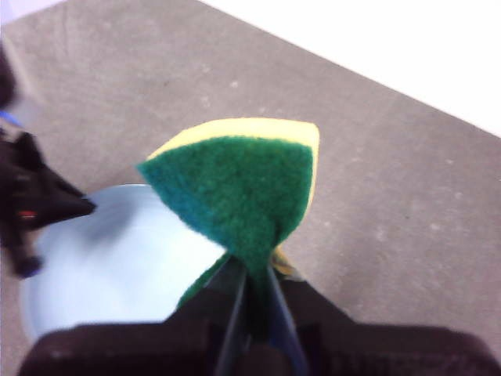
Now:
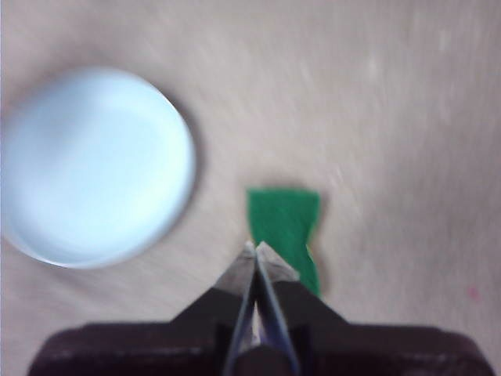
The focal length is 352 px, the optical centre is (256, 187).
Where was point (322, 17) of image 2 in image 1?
[340, 186]
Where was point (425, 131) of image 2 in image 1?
[416, 293]
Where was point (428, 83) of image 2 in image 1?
[419, 255]
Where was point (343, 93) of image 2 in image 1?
[352, 247]
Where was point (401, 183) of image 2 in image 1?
hidden
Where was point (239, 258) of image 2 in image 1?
on the gripper
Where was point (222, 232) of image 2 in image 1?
hidden
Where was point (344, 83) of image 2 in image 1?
[353, 239]
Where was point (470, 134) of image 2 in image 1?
[451, 303]
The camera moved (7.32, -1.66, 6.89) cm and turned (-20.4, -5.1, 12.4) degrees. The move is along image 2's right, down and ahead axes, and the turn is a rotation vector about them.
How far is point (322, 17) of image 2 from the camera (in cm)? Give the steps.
Match in image 1: (340, 186)
Lens distortion: small
Corrected for the turn = (340, 186) rotated by (20.4, 5.1, -12.4) degrees = (365, 30)
Parallax in x = 365 − 322 = 43 px
Pixels from centre = 365 − 256 = 109 px
Depth = (focal length × move right − pixels from centre × move ahead) / parallax = (352 × 7.32 − 109 × 6.89) / 43 = (2576.64 − 751.01) / 43 = 1825.63 / 43 = 42.5 cm
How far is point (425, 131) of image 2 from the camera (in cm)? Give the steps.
Match in image 1: (416, 293)
Lens distortion: small
Corrected for the turn = (416, 293) rotated by (20.4, 5.1, -12.4) degrees = (457, 127)
Parallax in x = 457 − 425 = 32 px
Pixels from centre = 457 − 256 = 201 px
Depth = (focal length × move right − pixels from centre × move ahead) / parallax = (352 × 7.32 − 201 × 6.89) / 32 = (2576.64 − 1384.89) / 32 = 1191.75 / 32 = 37.2 cm
